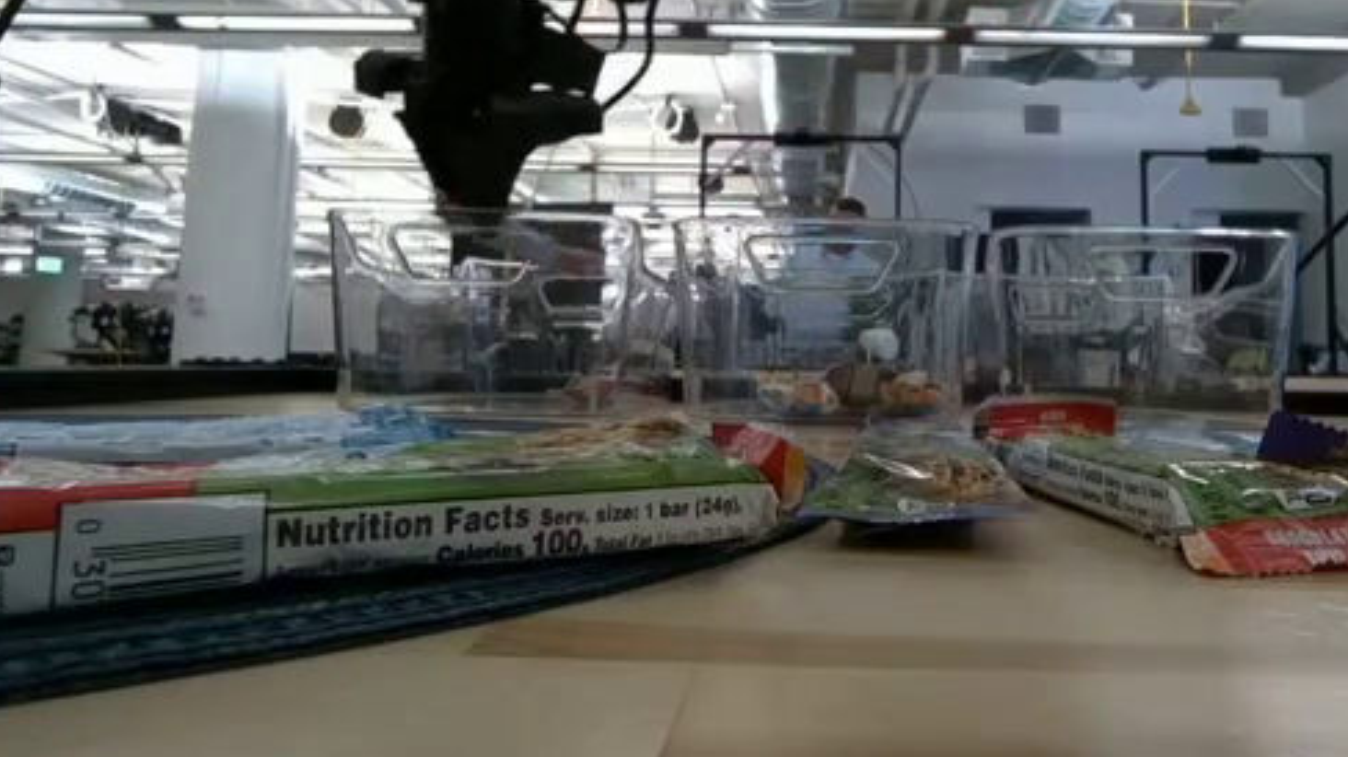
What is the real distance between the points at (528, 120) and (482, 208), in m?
0.100
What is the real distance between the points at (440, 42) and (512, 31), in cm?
4.0
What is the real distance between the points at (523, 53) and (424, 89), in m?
0.064
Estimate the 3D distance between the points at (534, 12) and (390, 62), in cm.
10.0
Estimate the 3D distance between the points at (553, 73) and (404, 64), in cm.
9.5
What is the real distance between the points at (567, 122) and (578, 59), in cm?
9.5
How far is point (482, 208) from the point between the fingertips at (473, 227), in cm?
2.8
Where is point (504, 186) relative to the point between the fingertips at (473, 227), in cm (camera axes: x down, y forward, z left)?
-2.4, -1.9, -2.5
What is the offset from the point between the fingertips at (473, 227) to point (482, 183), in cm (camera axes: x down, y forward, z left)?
-2.5, -3.3, -1.7
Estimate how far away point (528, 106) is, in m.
0.470
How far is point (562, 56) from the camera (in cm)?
55.6
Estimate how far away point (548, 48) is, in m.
0.541
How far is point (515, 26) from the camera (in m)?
0.522
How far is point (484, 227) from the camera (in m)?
0.555
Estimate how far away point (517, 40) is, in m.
0.527
